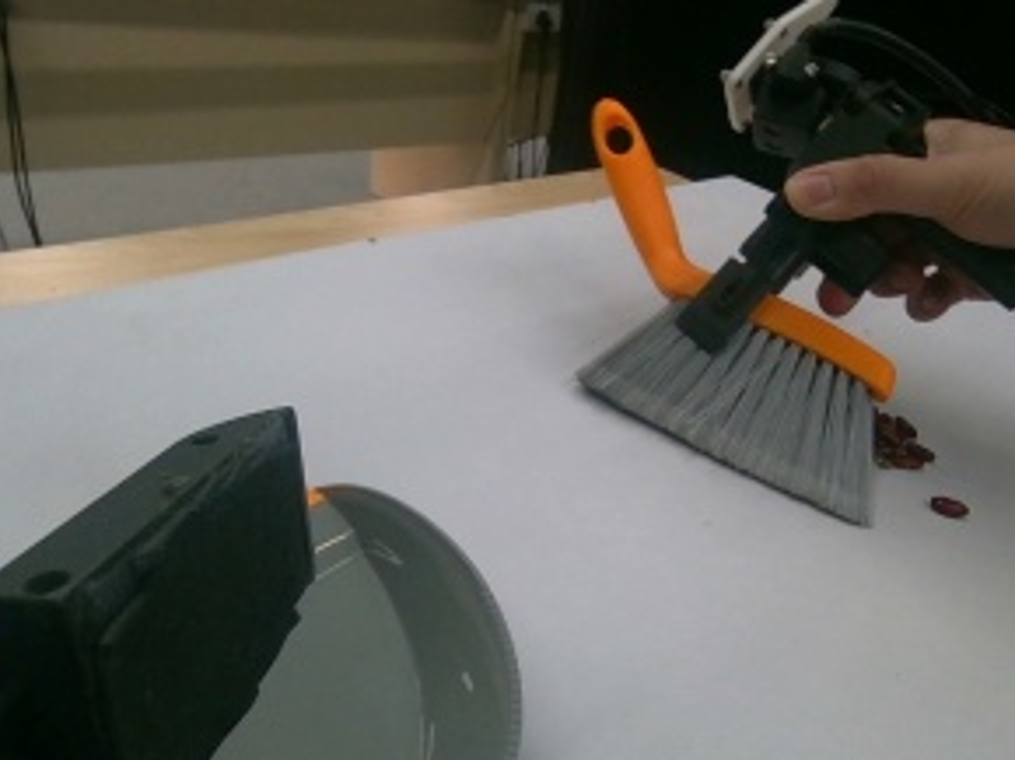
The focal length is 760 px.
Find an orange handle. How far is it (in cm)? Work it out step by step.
Pixel: (621, 145)
Edge pixels: (599, 105), (688, 295)
Size in pixels = √((688 − 599)² + (295 − 105)²) = 210 px
Actual size ≈ 10.4 cm
Depth = focal length × actual size ÷ size in pixels = 760 × 10.4 ÷ 210 = 37.6 cm
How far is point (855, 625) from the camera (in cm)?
26.6
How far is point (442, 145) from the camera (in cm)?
179.2
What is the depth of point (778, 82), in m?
0.332
